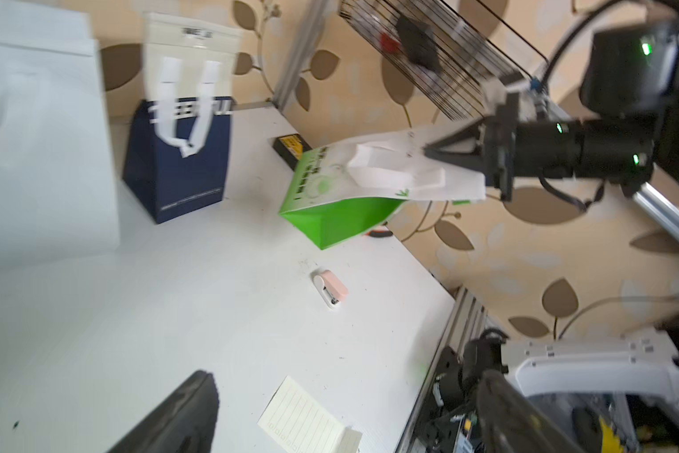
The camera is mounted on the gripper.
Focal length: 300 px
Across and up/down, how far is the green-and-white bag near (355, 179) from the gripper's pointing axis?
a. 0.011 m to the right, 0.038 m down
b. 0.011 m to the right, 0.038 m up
a. 0.011 m to the right, 0.038 m down

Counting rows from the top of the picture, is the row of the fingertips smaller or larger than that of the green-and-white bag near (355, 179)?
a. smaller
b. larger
b. larger

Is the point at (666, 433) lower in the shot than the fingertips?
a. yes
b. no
a. yes

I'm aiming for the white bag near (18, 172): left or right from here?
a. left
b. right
a. left

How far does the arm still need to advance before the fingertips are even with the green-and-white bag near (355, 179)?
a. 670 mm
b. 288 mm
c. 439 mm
b. 288 mm

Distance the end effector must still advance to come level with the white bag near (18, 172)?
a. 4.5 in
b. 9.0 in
b. 9.0 in

